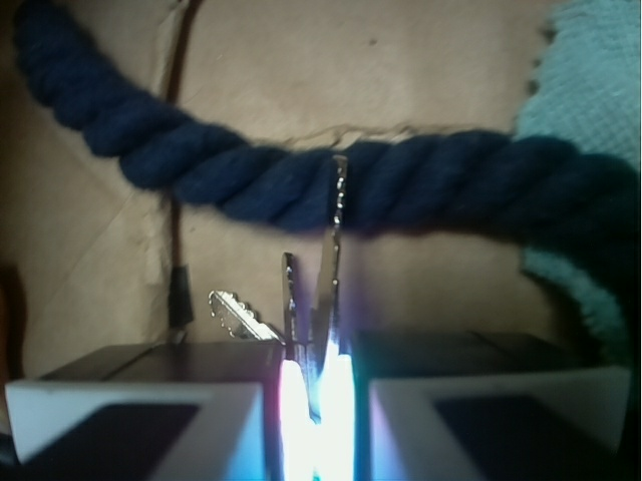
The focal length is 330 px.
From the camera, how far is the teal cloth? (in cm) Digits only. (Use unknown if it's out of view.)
6.2
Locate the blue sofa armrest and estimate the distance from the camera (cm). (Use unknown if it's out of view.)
unknown
